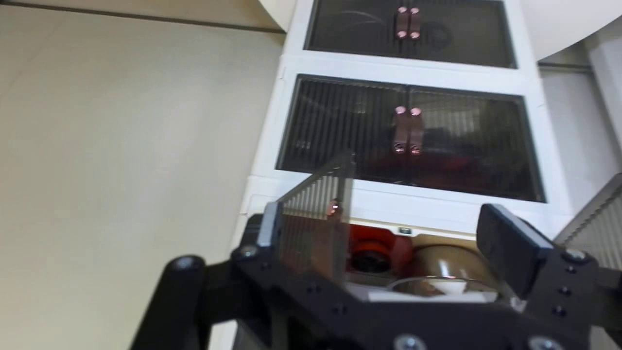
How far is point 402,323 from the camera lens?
83mm

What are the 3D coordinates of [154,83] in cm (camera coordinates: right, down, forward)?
(-41.5, -24.5, 94.7)

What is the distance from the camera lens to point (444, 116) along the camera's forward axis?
0.585m

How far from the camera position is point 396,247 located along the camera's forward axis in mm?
580

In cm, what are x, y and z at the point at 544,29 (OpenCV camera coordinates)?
(54.1, -34.0, 83.1)

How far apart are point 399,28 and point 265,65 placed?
0.413 metres

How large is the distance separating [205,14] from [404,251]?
0.919 meters

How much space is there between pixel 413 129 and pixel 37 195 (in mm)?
806

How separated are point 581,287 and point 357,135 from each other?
47.9cm

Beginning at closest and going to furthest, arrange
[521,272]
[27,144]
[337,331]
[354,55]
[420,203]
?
[337,331], [521,272], [420,203], [354,55], [27,144]

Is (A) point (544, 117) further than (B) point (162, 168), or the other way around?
(B) point (162, 168)

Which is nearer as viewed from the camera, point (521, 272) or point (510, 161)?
point (521, 272)

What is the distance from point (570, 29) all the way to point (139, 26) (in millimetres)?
1131

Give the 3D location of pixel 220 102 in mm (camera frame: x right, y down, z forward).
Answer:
(-234, -190, 919)

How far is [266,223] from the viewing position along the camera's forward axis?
0.136 meters

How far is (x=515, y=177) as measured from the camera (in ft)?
1.729

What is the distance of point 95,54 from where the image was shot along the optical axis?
39.35 inches

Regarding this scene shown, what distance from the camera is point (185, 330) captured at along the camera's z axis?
8.2 centimetres

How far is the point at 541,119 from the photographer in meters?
0.571

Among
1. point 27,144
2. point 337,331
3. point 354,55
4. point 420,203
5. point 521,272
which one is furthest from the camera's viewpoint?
point 27,144

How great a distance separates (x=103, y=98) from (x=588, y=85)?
4.222ft

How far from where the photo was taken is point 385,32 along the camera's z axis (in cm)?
69.5
